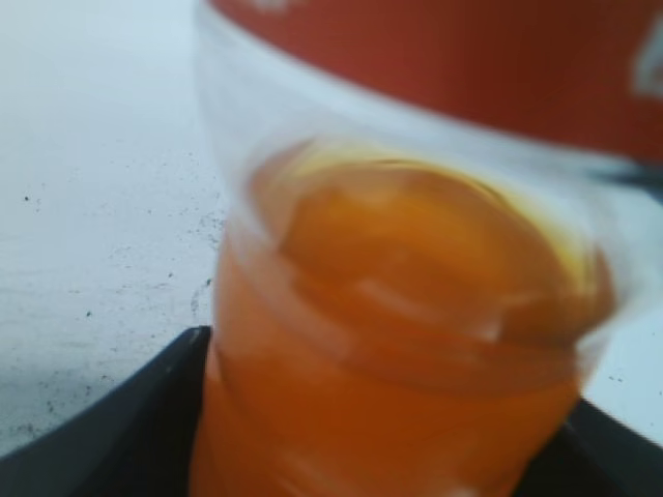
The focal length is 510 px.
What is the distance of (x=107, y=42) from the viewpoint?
1.111 feet

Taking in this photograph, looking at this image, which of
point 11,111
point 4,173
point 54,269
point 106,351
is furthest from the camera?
point 11,111

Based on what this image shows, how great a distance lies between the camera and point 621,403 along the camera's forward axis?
17.1 cm

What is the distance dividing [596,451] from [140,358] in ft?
0.42

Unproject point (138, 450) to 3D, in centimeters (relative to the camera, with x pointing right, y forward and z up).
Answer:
(-2.8, 7.4, -3.2)

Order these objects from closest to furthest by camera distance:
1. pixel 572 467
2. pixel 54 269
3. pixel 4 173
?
pixel 572 467 < pixel 54 269 < pixel 4 173

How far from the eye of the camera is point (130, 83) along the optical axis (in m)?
0.30

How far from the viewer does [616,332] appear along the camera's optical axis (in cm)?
19.8

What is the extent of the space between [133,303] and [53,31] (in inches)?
10.09

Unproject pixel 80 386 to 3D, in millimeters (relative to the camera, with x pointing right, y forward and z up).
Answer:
(-71, 145, -44)

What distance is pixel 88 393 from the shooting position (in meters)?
0.14

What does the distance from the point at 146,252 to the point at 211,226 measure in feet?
0.09

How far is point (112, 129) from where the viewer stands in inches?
10.07

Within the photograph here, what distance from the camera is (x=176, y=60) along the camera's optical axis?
33.4cm

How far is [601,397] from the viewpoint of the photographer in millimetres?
172

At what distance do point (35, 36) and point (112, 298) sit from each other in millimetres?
241

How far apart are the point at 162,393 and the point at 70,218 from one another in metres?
0.14

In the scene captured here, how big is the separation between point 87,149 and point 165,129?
0.132ft

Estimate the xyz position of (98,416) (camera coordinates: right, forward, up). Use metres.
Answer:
(-0.033, 0.074, -0.026)

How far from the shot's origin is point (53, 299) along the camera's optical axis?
168 mm

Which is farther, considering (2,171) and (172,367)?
(2,171)

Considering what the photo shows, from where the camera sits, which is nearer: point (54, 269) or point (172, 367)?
point (172, 367)

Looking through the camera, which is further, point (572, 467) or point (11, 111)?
point (11, 111)
